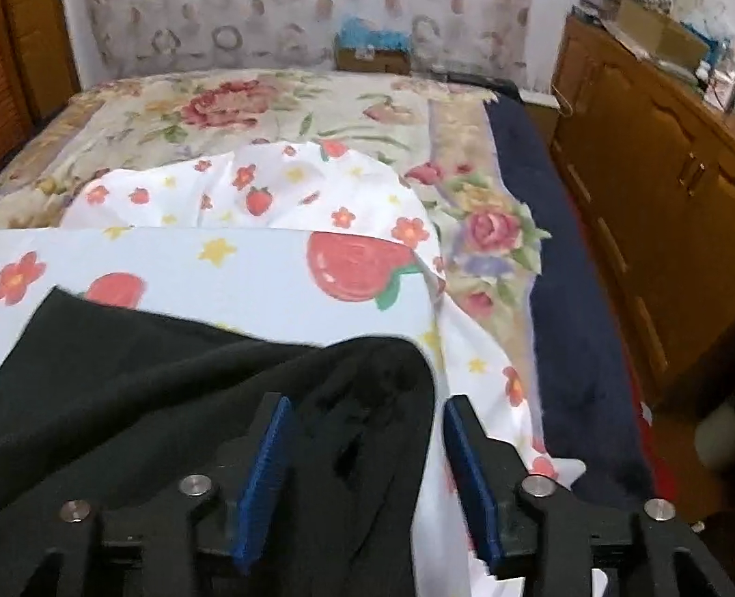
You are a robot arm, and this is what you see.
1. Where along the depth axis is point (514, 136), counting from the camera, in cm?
103.7
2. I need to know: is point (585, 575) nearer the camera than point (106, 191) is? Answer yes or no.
Yes
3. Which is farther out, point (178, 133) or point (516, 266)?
point (178, 133)
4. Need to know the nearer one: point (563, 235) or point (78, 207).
point (78, 207)
